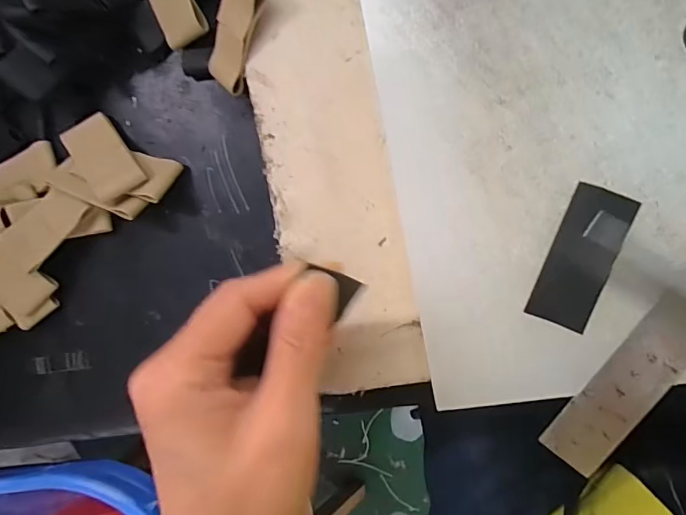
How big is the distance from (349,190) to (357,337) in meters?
0.076

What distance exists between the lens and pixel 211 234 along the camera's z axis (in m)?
0.297

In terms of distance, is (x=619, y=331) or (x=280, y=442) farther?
(x=619, y=331)

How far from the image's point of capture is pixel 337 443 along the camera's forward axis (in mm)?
1053

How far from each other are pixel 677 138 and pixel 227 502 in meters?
0.214

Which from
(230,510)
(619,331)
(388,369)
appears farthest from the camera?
(388,369)

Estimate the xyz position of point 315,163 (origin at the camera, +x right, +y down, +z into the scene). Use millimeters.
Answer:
(-13, -49, 245)

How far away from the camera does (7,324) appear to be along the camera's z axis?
342mm

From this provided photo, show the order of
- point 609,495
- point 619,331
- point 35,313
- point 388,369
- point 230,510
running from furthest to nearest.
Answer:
point 35,313 → point 609,495 → point 388,369 → point 619,331 → point 230,510

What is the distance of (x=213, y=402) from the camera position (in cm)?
16.5

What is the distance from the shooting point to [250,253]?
29.2 cm

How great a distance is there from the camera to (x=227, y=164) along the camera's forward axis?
0.958 ft

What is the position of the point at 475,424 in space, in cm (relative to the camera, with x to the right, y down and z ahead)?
(9.8, 12.3, 33.3)

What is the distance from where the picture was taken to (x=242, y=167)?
28.9cm

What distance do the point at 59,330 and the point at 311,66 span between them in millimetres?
250

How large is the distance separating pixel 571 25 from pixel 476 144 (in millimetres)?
63

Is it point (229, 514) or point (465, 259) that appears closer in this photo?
point (229, 514)

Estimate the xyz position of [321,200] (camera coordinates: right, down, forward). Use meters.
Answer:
(-0.010, -0.030, 0.244)

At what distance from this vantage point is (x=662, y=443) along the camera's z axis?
31.1 cm

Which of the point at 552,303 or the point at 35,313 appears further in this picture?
the point at 35,313

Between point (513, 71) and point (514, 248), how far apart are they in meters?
0.077

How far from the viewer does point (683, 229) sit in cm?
17.2

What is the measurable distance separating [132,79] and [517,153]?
0.813 feet
